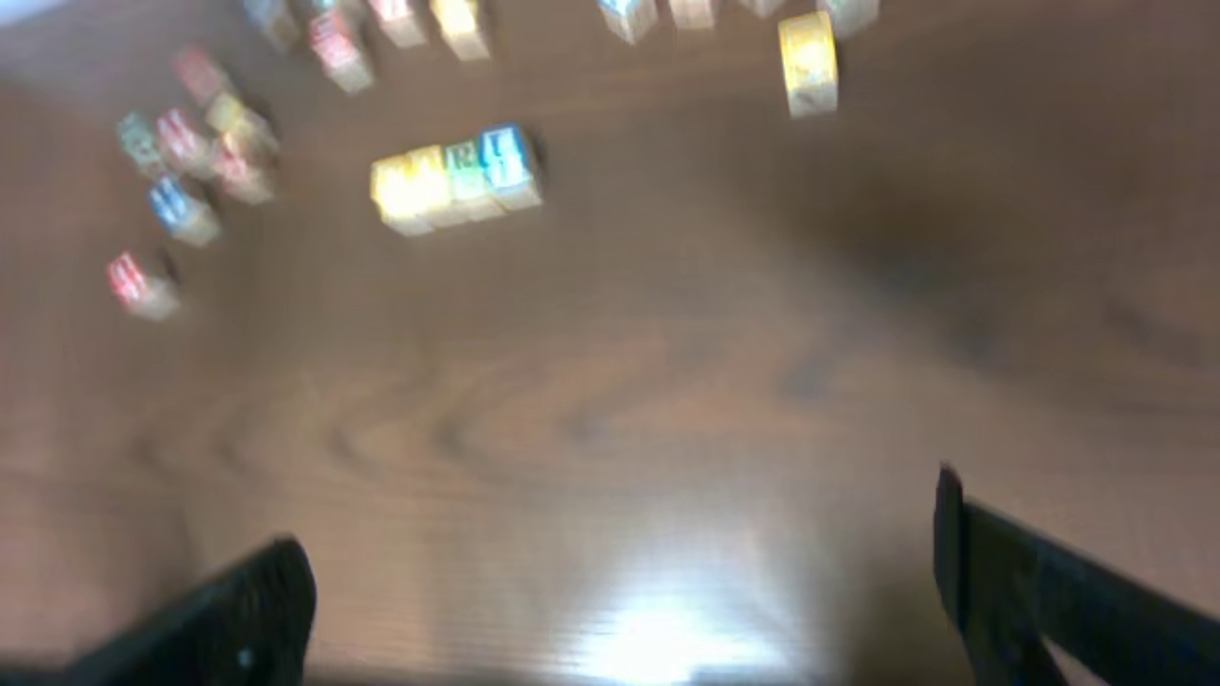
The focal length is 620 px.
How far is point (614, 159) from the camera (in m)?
0.45
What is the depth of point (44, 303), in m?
0.61
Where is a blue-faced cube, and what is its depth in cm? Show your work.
Position in the image: (506, 155)
Opposite edges: (499, 129), (519, 208)
Size in pixels = √((519 − 499)² + (208 − 129)²) = 81 px
Physical size ≈ 5.7 cm
Depth = focal length × physical size ÷ size in pixels = 620 × 5.7 ÷ 81 = 43.6 cm
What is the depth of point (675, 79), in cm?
44.4
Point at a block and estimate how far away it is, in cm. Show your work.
Position in the image: (807, 39)
Opposite edges: (784, 67), (835, 60)
Size in pixels = √((835 − 784)² + (67 − 60)²) = 51 px
Physical size ≈ 3.0 cm
Depth = focal length × physical size ÷ size in pixels = 620 × 3.0 ÷ 51 = 36.5 cm
